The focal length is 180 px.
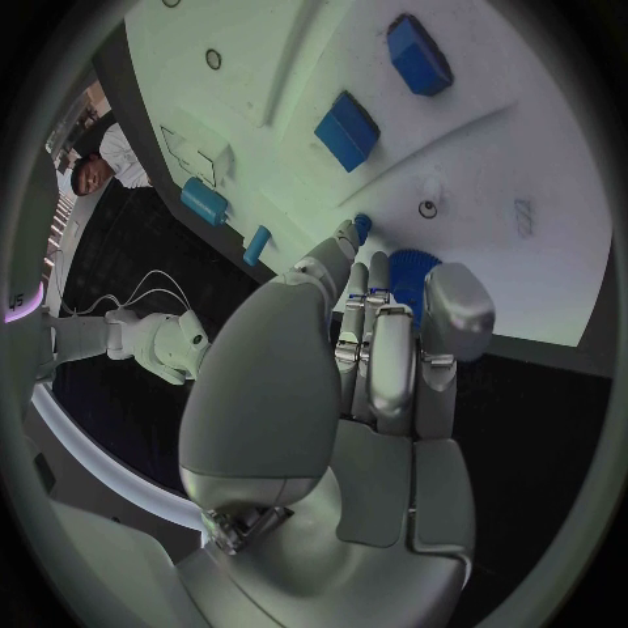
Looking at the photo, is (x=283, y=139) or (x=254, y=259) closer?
(x=283, y=139)

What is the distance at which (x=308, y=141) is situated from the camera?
8.4 centimetres

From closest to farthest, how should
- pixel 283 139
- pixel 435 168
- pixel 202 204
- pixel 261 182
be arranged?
pixel 435 168 → pixel 283 139 → pixel 261 182 → pixel 202 204

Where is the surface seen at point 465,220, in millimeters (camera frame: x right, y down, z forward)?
(85, -43, 74)

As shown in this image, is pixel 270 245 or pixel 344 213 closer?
pixel 344 213

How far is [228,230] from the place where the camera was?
0.322 m

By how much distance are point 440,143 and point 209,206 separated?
0.790 feet

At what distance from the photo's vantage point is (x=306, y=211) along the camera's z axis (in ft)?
0.496

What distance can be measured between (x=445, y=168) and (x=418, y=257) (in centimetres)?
6.1

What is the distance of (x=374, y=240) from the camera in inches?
5.36

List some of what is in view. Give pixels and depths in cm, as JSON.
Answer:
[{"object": "blue toothed plastic disc", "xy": [414, 274], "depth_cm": 11.9}]

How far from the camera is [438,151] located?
0.057 meters

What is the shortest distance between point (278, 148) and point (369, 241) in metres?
0.093

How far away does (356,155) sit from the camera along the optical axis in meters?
0.061

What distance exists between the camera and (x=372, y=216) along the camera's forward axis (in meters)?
0.118

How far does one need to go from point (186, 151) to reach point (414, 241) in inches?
8.40

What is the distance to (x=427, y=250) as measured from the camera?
0.366 ft

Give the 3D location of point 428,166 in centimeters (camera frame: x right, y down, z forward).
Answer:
(5.6, -5.9, 6.6)
